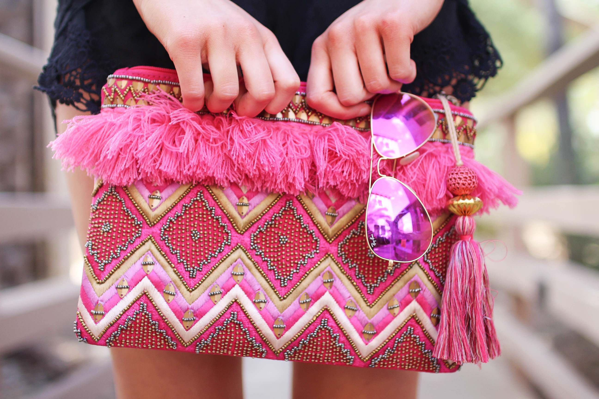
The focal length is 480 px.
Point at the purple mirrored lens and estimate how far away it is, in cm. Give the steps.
Position in the image: (396, 222)
Edge pixels: (381, 177), (410, 261)
Span in pixels = √((410 - 381)² + (261 - 177)²) = 89 px
True span ≈ 6.6 cm
Depth = focal length · true span / span in pixels = 480 · 6.6 / 89 = 35.6 cm
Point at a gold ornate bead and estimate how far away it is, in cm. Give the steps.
Position in the image: (465, 205)
Edge pixels: (447, 206), (482, 204)
Span in pixels = √((482 - 447)² + (206 - 204)²) = 35 px
True span ≈ 2.6 cm
Depth = focal length · true span / span in pixels = 480 · 2.6 / 35 = 35.7 cm
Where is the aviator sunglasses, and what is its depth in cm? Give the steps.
Position in the image: (389, 192)
Edge pixels: (390, 267), (399, 92)
Span in pixels = √((399 - 390)² + (267 - 92)²) = 175 px
True span ≈ 13.1 cm
Depth = focal length · true span / span in pixels = 480 · 13.1 / 175 = 35.9 cm
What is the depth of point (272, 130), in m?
0.36
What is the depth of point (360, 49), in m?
0.35
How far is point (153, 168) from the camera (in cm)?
34.5
